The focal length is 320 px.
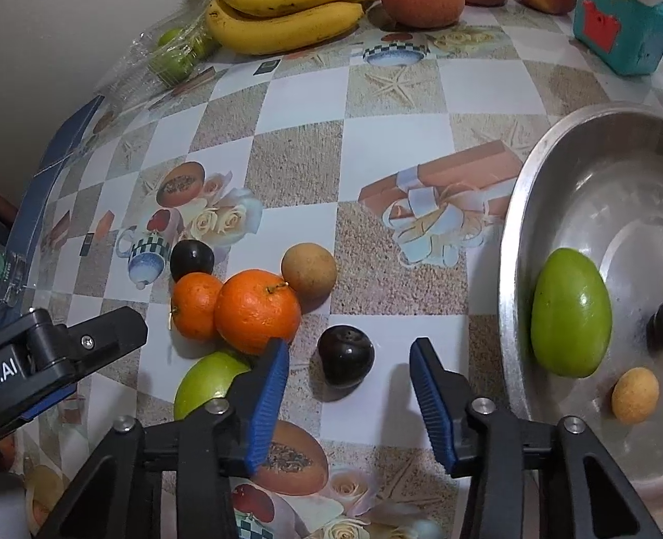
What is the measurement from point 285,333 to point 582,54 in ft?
1.008

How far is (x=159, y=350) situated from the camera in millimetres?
181

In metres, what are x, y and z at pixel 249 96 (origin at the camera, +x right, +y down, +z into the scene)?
(-0.070, -0.143, 0.231)

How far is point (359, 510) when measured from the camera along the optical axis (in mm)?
118

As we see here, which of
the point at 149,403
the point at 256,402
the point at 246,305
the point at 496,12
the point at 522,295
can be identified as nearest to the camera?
the point at 256,402

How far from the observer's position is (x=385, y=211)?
16.2 centimetres

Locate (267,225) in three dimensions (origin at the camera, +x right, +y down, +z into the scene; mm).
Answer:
(-37, -25, 183)

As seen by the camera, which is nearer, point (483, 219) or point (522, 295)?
point (522, 295)

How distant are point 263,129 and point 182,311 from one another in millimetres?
138

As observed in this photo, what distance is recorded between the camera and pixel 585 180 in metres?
0.127

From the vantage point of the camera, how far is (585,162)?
0.123 m

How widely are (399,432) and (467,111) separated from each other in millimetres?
183

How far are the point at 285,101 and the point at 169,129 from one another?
12.8 centimetres

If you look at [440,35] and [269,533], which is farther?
[440,35]

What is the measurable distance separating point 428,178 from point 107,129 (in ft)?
1.363

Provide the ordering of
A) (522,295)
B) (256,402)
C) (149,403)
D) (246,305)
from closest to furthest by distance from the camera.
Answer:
(256,402)
(522,295)
(246,305)
(149,403)

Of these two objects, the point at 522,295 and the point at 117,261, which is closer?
the point at 522,295

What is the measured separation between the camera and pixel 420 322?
0.463 feet

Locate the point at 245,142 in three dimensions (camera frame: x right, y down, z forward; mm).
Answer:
(-62, -91, 211)

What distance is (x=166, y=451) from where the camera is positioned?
0.064 m

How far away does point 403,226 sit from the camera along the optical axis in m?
0.157

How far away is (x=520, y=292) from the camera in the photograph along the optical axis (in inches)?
4.13

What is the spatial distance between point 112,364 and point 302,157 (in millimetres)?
203
